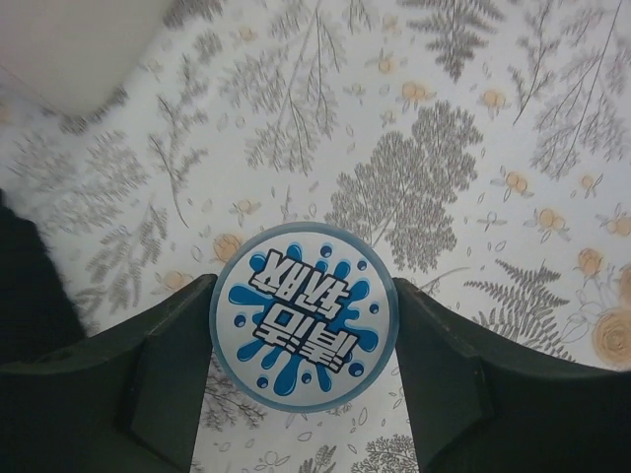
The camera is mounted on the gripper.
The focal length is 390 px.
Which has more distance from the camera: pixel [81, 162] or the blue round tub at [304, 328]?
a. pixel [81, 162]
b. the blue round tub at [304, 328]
a

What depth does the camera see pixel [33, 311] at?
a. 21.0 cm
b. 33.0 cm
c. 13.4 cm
a

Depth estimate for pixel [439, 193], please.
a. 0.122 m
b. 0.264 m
b

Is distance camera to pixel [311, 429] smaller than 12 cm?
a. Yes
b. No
b

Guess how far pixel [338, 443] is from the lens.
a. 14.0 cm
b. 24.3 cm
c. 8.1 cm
b

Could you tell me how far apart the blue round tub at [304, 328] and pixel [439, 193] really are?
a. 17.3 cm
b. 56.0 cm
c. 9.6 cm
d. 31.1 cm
a

